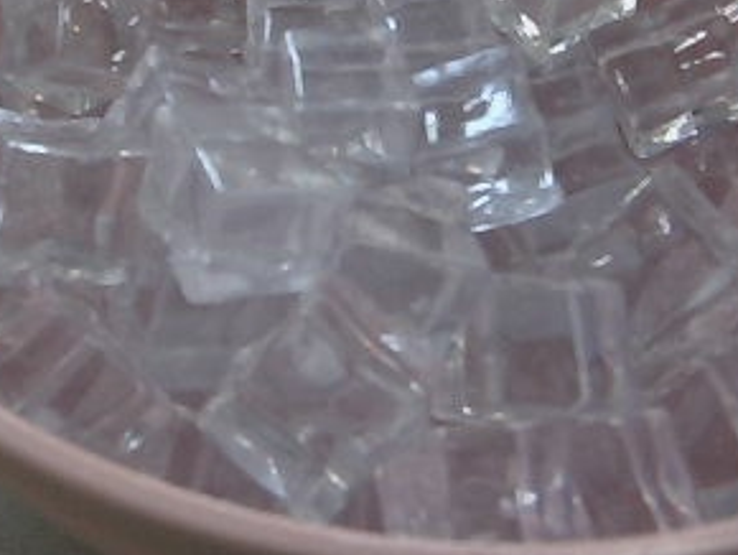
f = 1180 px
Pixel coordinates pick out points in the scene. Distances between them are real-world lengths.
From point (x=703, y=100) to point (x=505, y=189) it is 4.9 cm.
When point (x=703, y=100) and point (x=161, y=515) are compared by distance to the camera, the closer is point (x=161, y=515).
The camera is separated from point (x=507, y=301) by 18.2 cm.
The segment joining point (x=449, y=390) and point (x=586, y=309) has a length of 2.6 cm.
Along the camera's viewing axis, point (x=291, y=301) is 17.7 cm out.
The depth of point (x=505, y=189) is 19.8 cm.
